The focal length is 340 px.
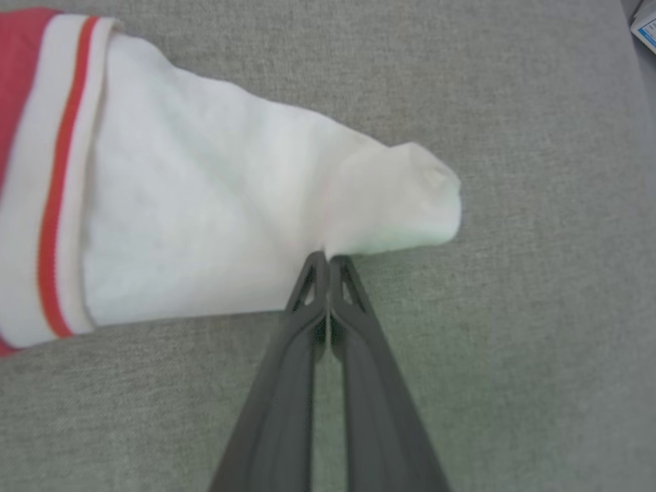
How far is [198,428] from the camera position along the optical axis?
0.344 ft

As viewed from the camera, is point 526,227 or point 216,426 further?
point 526,227

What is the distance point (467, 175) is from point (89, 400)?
5.84 inches

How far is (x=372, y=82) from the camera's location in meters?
0.12

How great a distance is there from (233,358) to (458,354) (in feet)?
0.26

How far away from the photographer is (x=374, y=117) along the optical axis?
120 mm

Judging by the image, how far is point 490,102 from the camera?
131mm

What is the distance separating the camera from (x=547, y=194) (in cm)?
13.4

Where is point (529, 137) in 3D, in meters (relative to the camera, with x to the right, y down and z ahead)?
(0.082, -0.044, 0.134)

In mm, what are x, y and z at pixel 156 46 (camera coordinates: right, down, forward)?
(-57, -66, 106)

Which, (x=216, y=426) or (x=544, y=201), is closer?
(x=216, y=426)

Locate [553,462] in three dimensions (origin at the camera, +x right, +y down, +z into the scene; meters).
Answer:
(0.088, 0.085, 0.128)

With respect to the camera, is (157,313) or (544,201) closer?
(157,313)

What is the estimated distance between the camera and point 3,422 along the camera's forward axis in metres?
0.09

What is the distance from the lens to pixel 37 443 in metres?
0.10

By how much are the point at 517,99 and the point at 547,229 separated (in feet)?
0.18

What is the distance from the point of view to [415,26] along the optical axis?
126 millimetres

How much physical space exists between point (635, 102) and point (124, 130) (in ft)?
0.71

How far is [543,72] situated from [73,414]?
0.21 m

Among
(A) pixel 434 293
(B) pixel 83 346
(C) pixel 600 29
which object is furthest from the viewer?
(C) pixel 600 29

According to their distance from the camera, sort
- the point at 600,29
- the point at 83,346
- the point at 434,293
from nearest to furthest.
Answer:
1. the point at 83,346
2. the point at 434,293
3. the point at 600,29

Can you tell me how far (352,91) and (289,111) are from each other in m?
0.02

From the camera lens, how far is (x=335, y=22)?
119 millimetres
